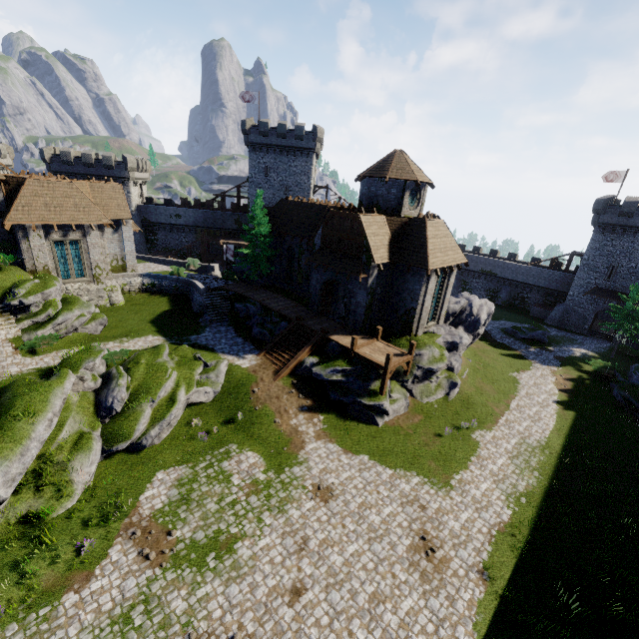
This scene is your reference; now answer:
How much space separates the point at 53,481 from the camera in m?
14.7

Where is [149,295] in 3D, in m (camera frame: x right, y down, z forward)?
(-17.80, -2.56, 33.41)

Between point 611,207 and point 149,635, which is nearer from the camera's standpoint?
point 149,635

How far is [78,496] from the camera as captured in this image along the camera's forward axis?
1487 centimetres

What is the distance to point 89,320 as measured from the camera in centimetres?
2475

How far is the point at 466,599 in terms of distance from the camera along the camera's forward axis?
41.9ft

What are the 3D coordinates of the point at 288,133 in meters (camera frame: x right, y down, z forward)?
(-4.54, -26.88, 46.12)

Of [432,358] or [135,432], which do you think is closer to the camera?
[135,432]

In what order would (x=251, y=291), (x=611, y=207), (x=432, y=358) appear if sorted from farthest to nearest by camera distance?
(x=611, y=207)
(x=251, y=291)
(x=432, y=358)

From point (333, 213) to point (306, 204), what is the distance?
30.5ft

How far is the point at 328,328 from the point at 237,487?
13444 mm

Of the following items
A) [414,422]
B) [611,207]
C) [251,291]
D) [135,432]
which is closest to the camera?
[135,432]

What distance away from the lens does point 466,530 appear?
50.6ft

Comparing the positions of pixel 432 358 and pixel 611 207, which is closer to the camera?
pixel 432 358

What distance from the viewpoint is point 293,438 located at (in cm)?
1984

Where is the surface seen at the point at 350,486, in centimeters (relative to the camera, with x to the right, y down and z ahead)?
(168, 895, 1709)

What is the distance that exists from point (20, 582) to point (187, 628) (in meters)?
6.43

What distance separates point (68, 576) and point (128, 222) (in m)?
30.1

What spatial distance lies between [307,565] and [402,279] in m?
19.4

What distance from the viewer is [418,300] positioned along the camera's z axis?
81.4 feet

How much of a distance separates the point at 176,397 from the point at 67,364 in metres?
6.45

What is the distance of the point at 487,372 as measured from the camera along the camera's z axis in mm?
29578

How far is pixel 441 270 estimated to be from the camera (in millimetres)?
25562
